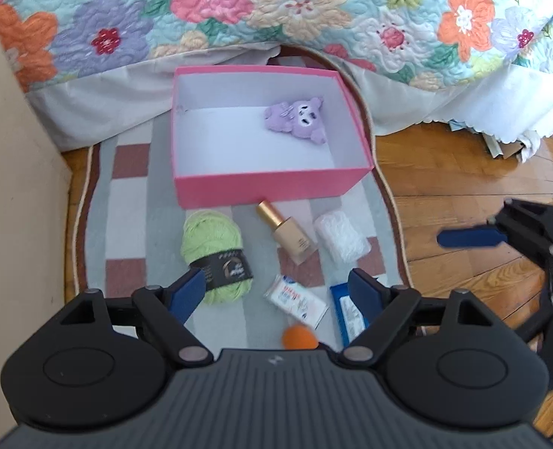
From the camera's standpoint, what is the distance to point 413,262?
489 millimetres

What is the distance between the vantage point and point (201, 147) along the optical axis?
456mm

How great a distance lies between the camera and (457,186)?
0.603 m

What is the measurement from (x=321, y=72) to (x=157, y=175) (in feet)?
1.097

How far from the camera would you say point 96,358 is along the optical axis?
0.052 meters

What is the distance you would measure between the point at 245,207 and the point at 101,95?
31.2 cm

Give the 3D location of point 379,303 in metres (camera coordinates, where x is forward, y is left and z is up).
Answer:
(0.106, -0.042, -0.033)

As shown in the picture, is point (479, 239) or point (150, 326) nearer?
point (150, 326)

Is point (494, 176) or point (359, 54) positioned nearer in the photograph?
point (359, 54)

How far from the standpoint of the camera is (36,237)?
0.264 m

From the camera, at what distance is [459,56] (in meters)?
0.350

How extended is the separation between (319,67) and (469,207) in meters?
0.501

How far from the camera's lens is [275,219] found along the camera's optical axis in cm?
42.2

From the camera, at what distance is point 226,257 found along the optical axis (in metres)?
0.339

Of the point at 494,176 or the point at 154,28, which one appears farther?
the point at 494,176

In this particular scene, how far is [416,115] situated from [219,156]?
414mm

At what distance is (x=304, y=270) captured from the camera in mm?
430

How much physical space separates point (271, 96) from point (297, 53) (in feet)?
0.330

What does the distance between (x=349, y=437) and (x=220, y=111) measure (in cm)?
52.8

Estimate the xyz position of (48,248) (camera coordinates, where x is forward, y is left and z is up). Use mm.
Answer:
(296, 318, -40)

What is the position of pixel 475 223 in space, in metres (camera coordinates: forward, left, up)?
(0.578, -0.503, -0.005)

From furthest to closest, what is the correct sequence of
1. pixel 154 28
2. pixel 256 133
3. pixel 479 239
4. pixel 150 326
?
pixel 256 133 > pixel 154 28 > pixel 479 239 > pixel 150 326

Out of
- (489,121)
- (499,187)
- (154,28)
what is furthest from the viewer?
(499,187)
